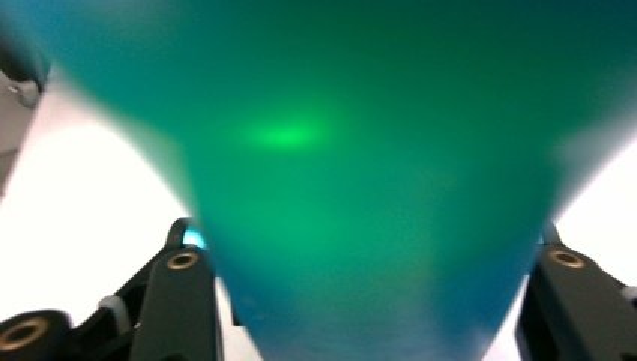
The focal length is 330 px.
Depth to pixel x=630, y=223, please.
Approximately 167 mm.
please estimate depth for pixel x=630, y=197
Approximately 177 mm.
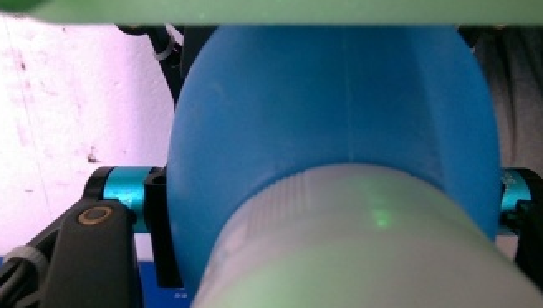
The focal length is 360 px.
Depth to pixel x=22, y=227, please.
Approximately 282 mm.
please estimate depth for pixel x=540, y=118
Approximately 330 mm.
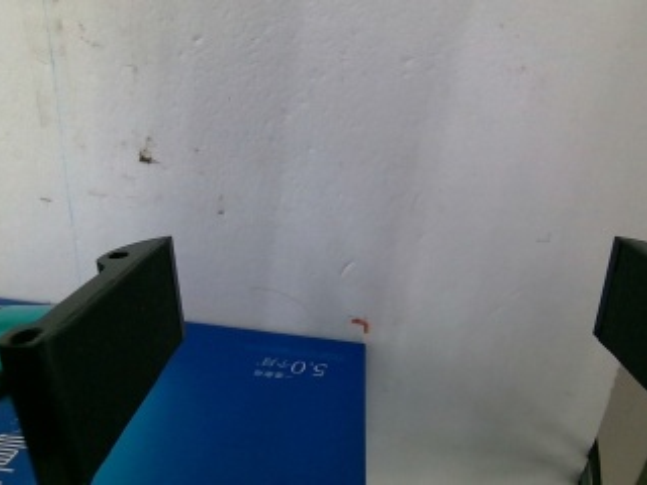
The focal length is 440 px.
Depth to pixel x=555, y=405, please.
Approximately 244 mm.
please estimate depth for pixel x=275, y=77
Approximately 198 mm.
